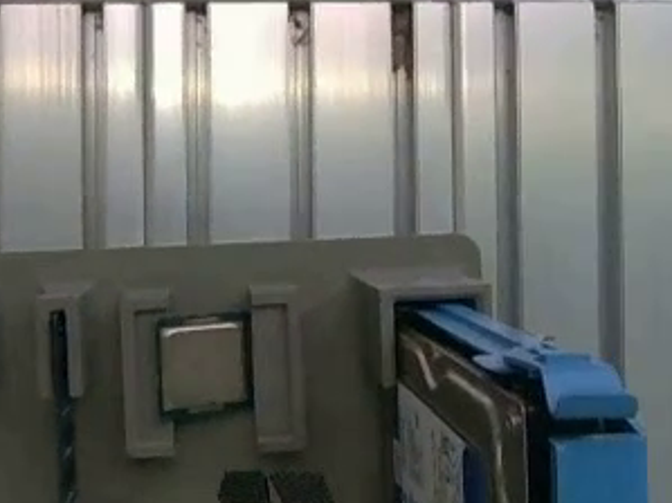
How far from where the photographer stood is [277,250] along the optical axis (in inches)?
13.27

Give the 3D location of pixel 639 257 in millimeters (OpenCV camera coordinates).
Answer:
(117, 1, 369)

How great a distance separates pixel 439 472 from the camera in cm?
26.7

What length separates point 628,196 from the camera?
36.6cm

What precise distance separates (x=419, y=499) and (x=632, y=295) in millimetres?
133

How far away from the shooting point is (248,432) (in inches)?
13.32

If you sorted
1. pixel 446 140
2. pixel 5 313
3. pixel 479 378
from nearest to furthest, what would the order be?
1. pixel 479 378
2. pixel 5 313
3. pixel 446 140

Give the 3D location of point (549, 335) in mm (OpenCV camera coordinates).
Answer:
(81, 32, 365)

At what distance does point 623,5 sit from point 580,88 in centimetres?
3.7

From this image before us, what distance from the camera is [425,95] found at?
0.35 meters

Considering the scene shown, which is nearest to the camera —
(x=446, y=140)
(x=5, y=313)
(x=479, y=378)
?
(x=479, y=378)

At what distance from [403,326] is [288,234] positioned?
2.53 inches

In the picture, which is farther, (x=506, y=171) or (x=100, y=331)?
(x=506, y=171)

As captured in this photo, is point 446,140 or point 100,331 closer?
point 100,331

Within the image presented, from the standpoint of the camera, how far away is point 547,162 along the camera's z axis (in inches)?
14.18

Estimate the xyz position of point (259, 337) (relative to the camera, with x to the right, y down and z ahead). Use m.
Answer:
(-0.028, 0.031, 0.329)

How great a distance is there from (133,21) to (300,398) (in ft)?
0.51

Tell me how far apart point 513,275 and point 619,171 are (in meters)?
0.06

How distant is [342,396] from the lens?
341mm

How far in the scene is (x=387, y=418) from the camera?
1.104ft

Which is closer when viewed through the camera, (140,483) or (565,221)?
(140,483)

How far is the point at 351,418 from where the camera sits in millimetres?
342

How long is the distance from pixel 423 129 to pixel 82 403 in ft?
0.55
